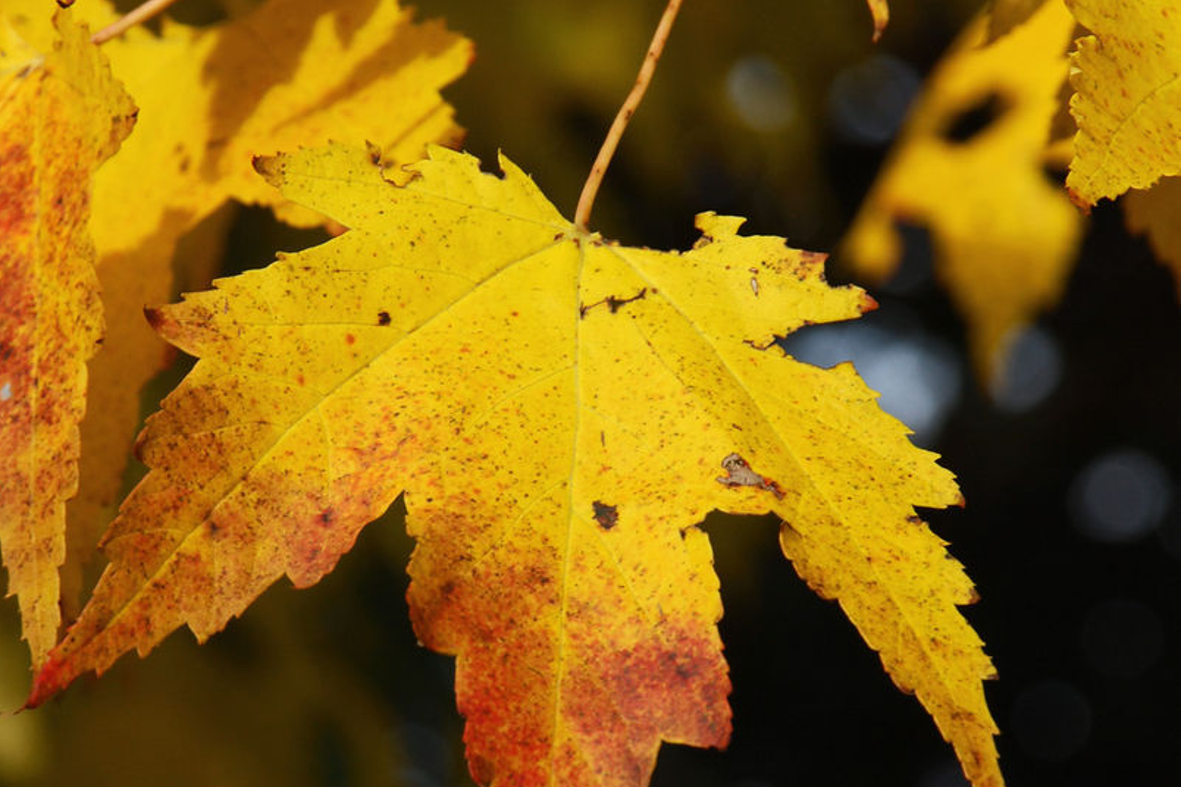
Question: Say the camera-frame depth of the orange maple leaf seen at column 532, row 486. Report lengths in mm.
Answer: 207 millimeters or so.

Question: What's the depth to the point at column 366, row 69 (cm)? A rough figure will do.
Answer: 25 centimeters or so.

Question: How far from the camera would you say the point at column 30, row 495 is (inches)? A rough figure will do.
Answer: 8 inches from the camera.

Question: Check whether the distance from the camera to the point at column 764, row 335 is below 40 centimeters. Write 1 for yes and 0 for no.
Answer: 1

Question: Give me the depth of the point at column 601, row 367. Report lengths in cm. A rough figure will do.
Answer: Roughly 21 centimeters from the viewpoint.

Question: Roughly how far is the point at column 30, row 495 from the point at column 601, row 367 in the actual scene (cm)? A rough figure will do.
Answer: I'd say 6 centimeters.

